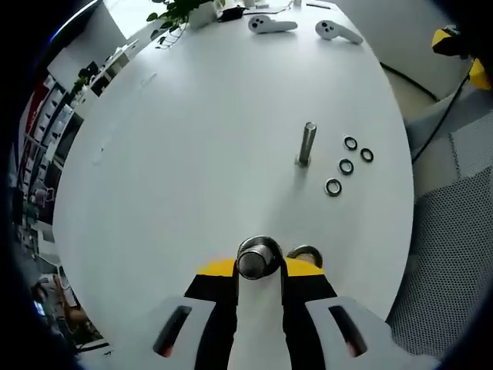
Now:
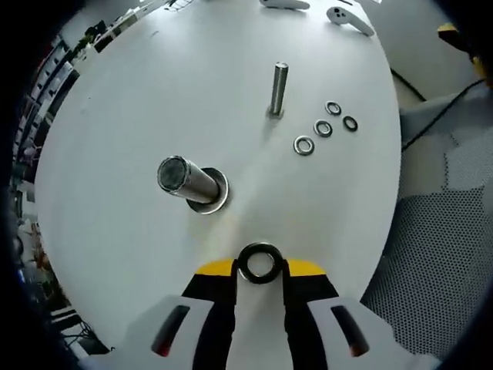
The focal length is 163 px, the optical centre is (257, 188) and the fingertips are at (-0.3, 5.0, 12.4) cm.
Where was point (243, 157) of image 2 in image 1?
[284, 208]
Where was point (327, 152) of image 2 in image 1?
[354, 188]
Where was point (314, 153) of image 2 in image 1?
[342, 191]
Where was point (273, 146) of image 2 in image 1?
[308, 193]
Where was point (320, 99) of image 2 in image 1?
[337, 137]
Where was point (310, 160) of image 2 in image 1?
[341, 199]
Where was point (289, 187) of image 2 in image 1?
[327, 227]
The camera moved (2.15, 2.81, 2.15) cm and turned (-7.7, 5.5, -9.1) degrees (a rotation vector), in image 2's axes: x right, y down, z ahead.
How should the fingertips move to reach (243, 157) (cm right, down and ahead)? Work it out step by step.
Same point in image 1: (284, 208)
Lens distortion: small
With the camera's turn undone = (284, 208) rotated by (7.7, -5.5, 9.1) degrees = (266, 189)
Disparity in y = 189 - 157 = 32 px
Pixels from centre = 189 - 188 = 1 px
Depth = (focal length * move down - pixels from centre * move ahead) / disparity = (163 * 2.81 - 1 * 2.15) / 32 = (458.03 - 2.15) / 32 = 455.88 / 32 = 14.2 cm
Right of the camera = (x - centre x) * depth / focal length = (243 - 257) * 14.2 / 163 = -1.2 cm
Down from the camera = (y - centre y) * depth / focal length = (157 - 188) * 14.2 / 163 = -2.7 cm
Offset = (right, down, depth) - fingertips = (-1.2, -2.7, 14.2) - (-0.3, 5.0, 12.4) = (-0.9, -7.7, 1.8) cm
Between the fingers? no
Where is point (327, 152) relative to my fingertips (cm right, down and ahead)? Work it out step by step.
Same point in image 1: (354, 188)
Lens distortion: too large to triangulate
Depth by eye ~ 14.1 cm
Right of the camera ~ 6.6 cm
Down from the camera ~ -3.4 cm
Offset = (right, down, depth) - fingertips = (6.6, -3.4, 14.1) - (-0.3, 5.0, 12.4) = (6.9, -8.4, 1.7) cm
Between the fingers? no
